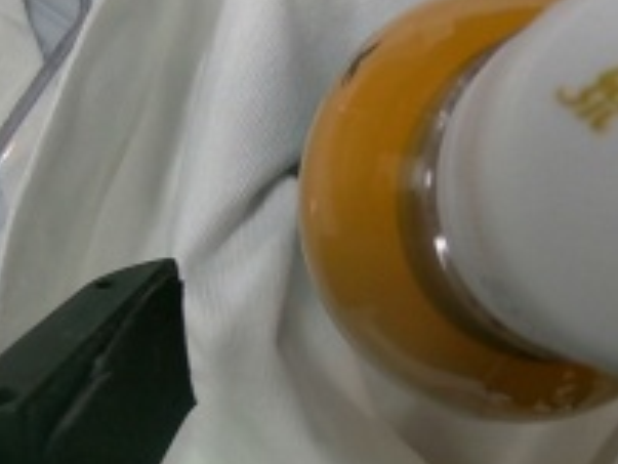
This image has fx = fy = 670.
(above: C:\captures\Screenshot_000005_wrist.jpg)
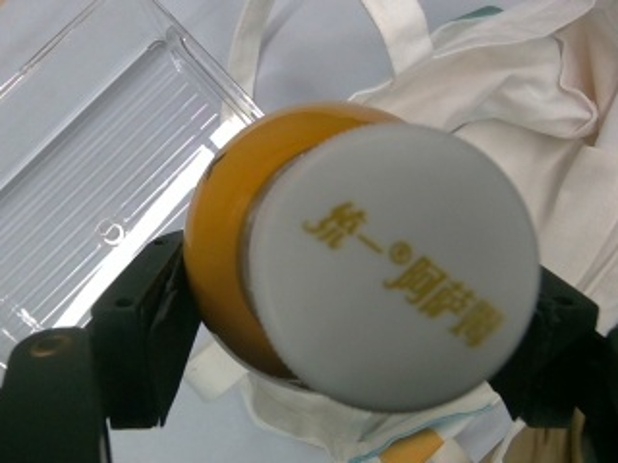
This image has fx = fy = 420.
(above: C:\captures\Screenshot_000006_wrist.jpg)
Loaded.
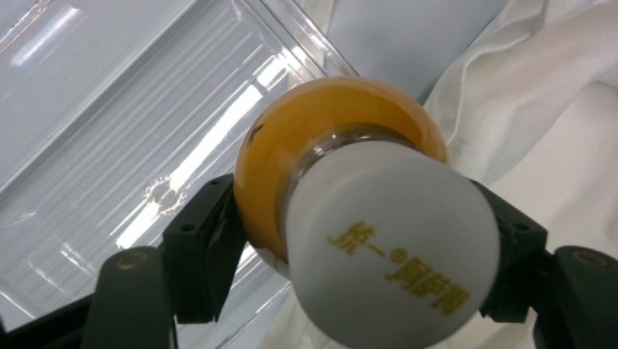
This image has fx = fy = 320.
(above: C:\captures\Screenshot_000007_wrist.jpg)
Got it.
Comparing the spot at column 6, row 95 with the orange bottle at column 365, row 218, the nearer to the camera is the orange bottle at column 365, row 218.
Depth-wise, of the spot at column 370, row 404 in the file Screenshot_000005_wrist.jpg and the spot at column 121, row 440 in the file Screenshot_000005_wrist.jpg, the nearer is the spot at column 121, row 440 in the file Screenshot_000005_wrist.jpg.
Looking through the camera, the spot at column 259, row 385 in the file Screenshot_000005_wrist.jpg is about 13.9 centimeters away.
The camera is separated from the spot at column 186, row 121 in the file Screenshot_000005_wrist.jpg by 17.6 centimeters.
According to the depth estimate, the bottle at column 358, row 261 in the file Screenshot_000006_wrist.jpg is 5.4 centimeters from the camera.
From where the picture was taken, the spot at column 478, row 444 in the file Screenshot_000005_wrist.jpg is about 20.5 centimeters away.
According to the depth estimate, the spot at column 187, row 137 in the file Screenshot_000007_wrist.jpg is 21.0 centimeters from the camera.
